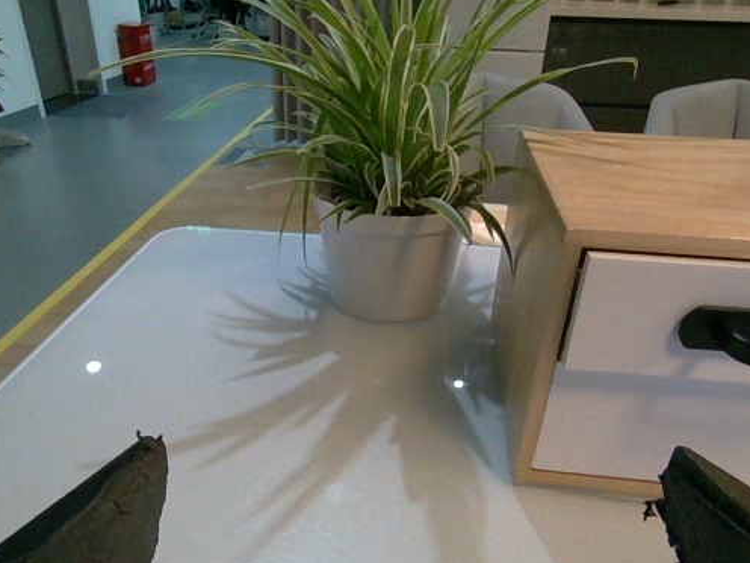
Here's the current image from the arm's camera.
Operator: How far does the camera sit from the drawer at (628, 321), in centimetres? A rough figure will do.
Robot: It's roughly 36 centimetres from the lens.
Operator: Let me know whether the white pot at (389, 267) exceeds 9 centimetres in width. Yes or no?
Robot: Yes
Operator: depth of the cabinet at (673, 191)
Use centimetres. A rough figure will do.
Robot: 42 centimetres or so.
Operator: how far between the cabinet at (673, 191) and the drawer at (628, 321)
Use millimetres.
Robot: Around 123 millimetres.
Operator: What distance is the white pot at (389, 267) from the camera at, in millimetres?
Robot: I'd estimate 625 millimetres.
